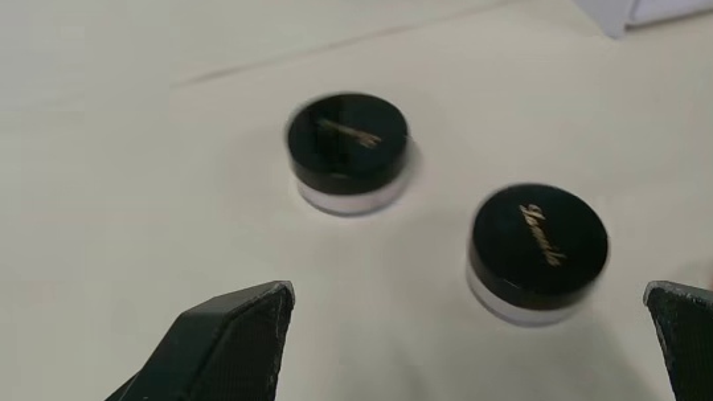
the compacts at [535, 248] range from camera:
195 mm
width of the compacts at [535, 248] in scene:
51 mm
